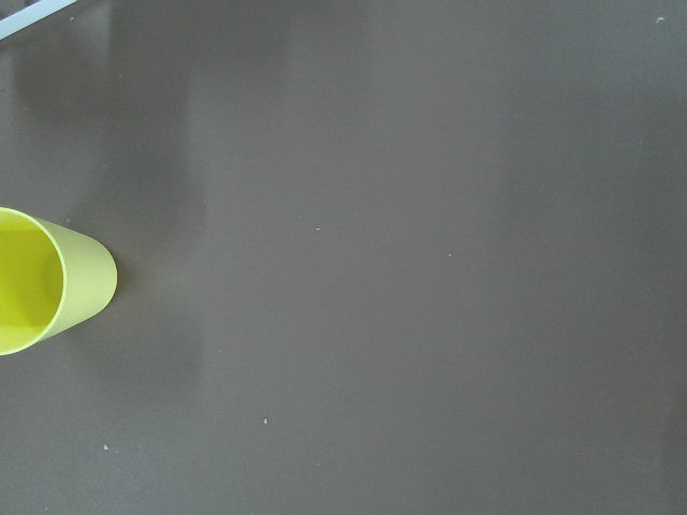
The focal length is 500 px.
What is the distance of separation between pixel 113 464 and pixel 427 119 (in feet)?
1.017

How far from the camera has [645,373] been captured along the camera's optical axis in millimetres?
333

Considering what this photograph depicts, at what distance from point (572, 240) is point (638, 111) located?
9.8 centimetres

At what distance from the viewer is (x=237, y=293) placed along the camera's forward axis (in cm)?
33.2

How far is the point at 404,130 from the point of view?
1.091 feet

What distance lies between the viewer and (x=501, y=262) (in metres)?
0.333

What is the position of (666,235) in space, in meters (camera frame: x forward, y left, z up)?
(0.333, -0.216, 0.017)

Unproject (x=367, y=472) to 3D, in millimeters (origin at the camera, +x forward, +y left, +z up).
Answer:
(332, -16, -141)

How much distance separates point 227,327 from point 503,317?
0.604 feet

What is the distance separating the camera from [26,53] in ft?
1.087

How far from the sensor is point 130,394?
331 millimetres

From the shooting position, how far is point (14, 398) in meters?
0.330

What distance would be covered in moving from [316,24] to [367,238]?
0.483 feet

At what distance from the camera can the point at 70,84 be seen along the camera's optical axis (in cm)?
33.1

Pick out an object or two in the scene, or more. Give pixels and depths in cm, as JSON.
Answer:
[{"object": "yellow cup", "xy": [42, 281], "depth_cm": 32.1}]
